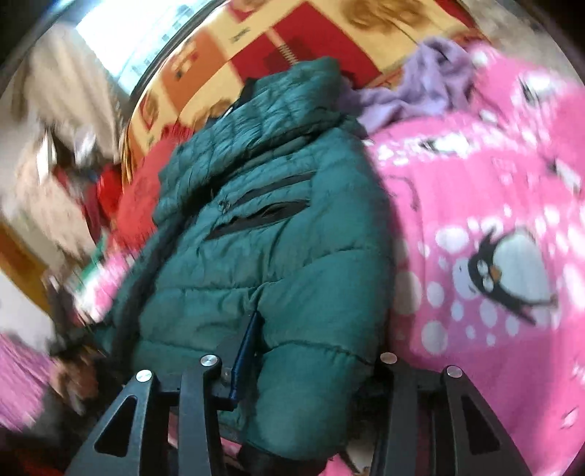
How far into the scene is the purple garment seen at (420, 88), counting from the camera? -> ~9.9in
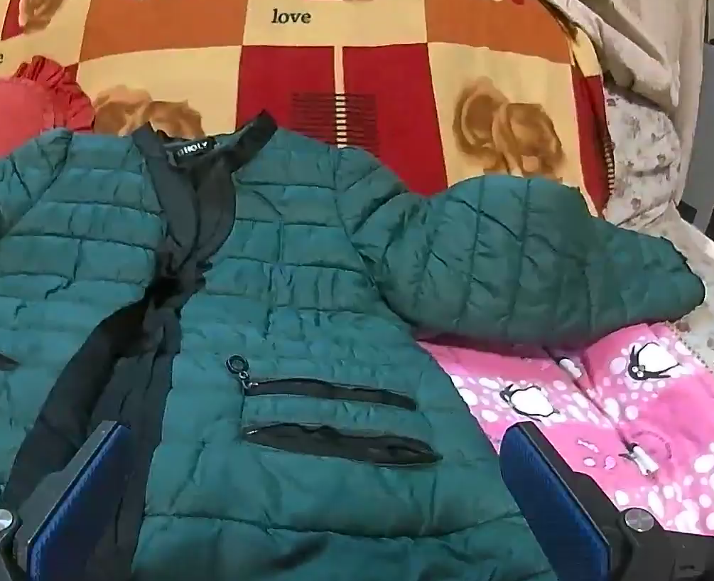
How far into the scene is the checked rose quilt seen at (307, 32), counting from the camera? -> ~21.2in
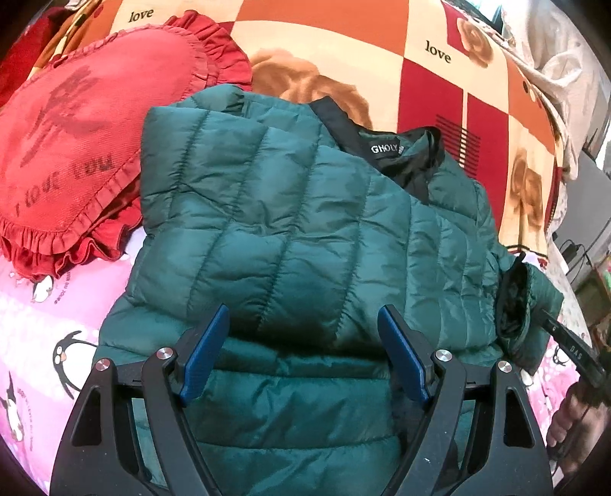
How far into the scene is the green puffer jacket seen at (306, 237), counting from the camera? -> ~6.6in
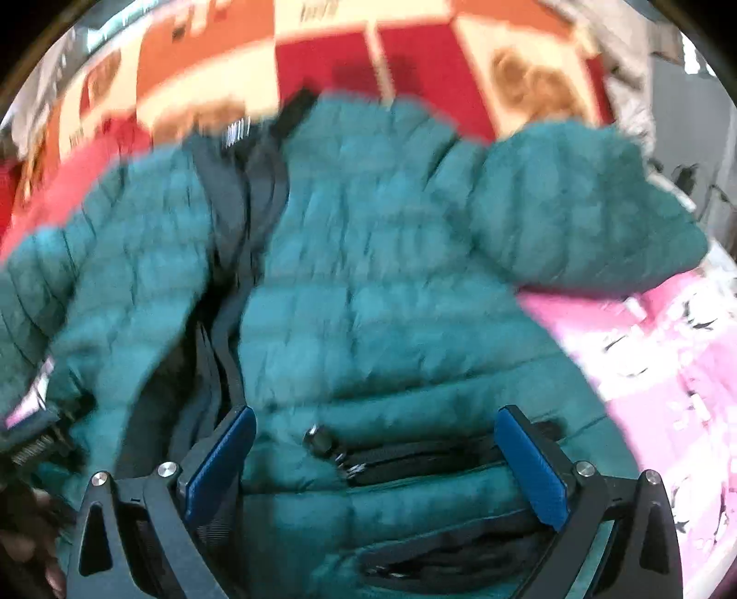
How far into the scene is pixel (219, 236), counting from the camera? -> ~7.8in
